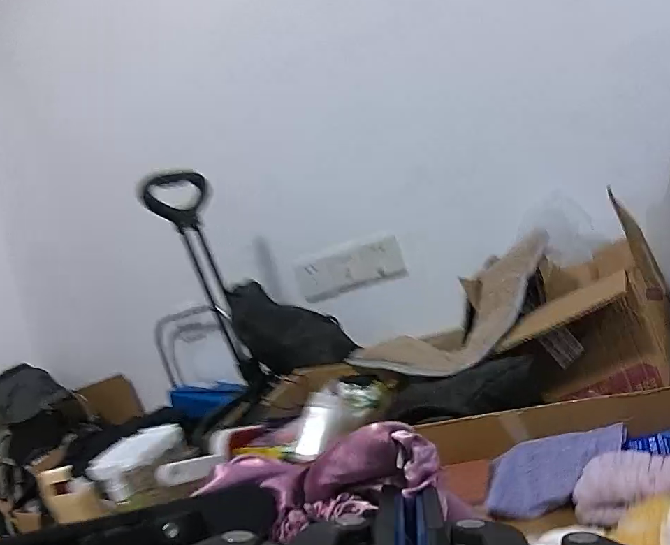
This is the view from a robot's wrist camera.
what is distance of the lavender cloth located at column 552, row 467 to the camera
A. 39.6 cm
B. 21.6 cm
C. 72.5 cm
A
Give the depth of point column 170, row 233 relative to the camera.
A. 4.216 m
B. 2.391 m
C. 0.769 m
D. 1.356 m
D
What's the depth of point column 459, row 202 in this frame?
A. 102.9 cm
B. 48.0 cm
A
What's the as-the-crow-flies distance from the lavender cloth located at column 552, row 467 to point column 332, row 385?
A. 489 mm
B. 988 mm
A
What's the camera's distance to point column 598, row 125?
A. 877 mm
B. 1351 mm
A
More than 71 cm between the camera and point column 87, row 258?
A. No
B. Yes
B
